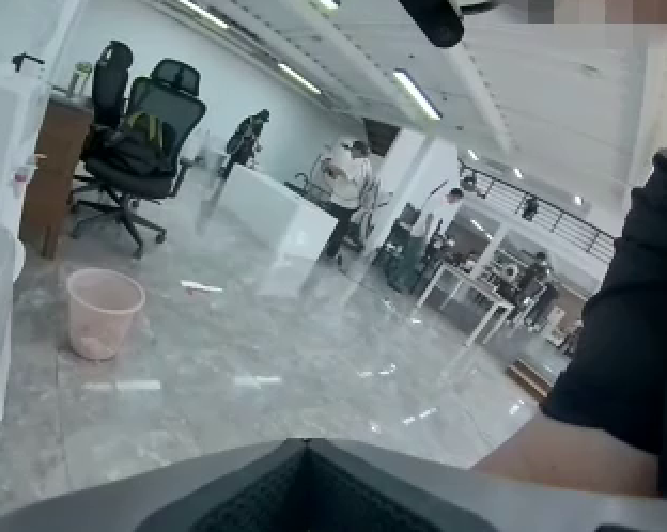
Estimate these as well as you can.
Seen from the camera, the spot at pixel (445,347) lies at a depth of 359.6 centimeters.
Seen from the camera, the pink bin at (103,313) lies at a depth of 86.6 centimeters.
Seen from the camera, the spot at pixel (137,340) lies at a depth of 116.3 centimeters.
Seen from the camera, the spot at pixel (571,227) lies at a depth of 473.0 centimeters.
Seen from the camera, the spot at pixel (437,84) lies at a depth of 440.5 centimeters.
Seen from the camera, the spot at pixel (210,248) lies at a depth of 253.2 centimeters.
